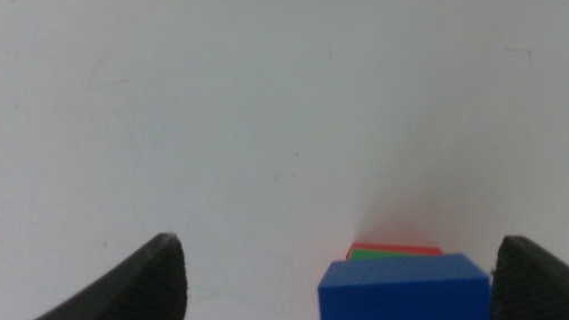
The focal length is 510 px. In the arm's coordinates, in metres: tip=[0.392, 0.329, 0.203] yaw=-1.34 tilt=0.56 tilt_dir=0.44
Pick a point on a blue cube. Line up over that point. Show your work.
Blue cube: pixel (402, 294)
Spot straight below the gripper: (360, 254)
Gap right in the picture ≈ 0.017 m
Gap up in the picture ≈ -0.009 m
Picture right, in the arm's axes = (cos(yaw), sin(yaw)) = (cos(-1.34), sin(-1.34)) = (0.229, -0.973)
Picture up, in the arm's axes = (-sin(yaw), cos(yaw)) = (0.973, 0.229)
Move = gap right × picture right + gap up × picture up = 0.017 × (0.229, -0.973) + (-0.009) × (0.973, 0.229) = (-0.005, -0.019) m
Goal = tip + move = (0.392, 0.329) + (-0.005, -0.019) = (0.387, 0.310) m
Length of the move = √((-0.005)² + (-0.019)²) = 0.01965 m
Lined up already (within 0.02 m)? 0.01965 < 0.02, so yes
